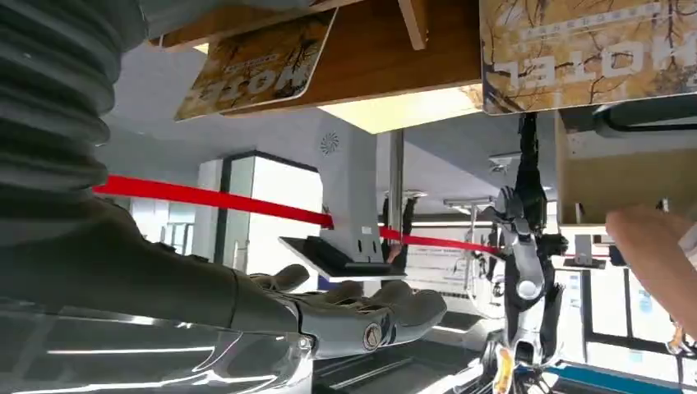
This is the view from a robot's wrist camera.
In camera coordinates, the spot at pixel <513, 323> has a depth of 162.1 centimeters.
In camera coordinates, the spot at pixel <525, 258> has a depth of 158.9 centimeters.
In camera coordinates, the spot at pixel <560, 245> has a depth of 171.3 centimeters.
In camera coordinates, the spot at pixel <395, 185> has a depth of 195.5 centimeters.
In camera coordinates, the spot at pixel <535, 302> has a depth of 155.4 centimeters.
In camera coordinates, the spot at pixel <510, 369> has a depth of 174.7 centimeters.
